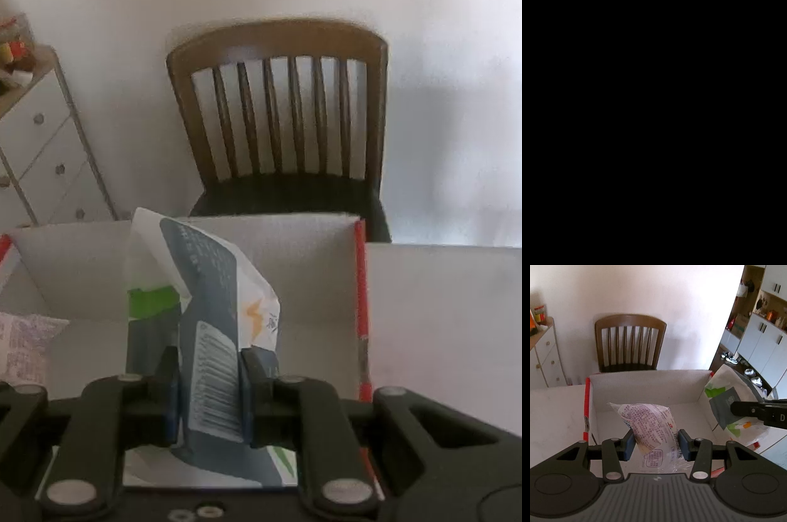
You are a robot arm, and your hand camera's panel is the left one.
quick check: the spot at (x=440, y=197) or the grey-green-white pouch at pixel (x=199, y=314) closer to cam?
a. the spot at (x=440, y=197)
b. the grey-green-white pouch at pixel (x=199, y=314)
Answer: b.
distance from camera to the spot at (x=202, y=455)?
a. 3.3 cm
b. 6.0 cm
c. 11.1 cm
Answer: c.
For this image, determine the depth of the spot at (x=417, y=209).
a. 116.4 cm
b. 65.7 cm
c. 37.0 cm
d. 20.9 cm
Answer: a.
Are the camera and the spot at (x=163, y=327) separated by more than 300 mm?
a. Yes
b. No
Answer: b.
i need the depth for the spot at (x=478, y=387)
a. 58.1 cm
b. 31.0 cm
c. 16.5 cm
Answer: b.
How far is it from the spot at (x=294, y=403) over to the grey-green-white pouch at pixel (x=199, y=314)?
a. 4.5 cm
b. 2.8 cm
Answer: a.
